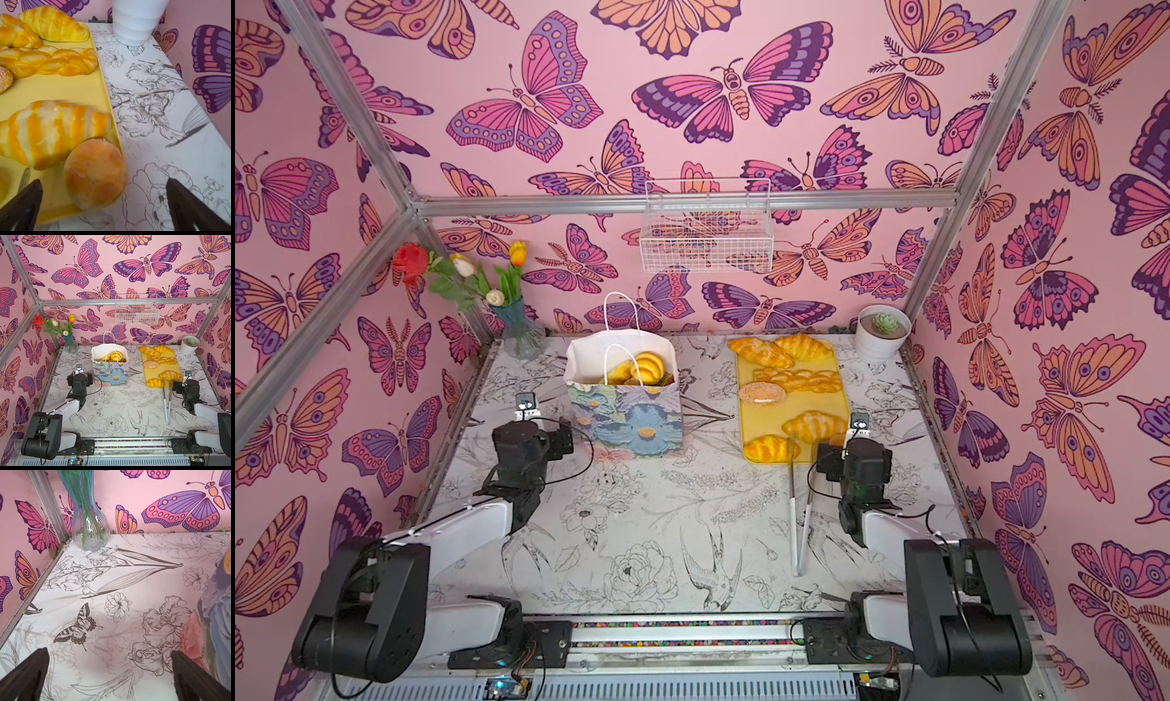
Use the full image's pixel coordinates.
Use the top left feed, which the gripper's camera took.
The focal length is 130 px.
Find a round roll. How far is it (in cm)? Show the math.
Pixel: (96, 174)
Edge pixels: (64, 177), (128, 170)
Apparent size = √((128 − 64)² + (177 − 170)²) = 64 px
Real size ≈ 6.5 cm
Depth = focal length × real size / apparent size = 130 × 6.5 / 64 = 13.2 cm
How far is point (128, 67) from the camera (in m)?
0.28
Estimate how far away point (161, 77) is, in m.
0.28
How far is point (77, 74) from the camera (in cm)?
24.3
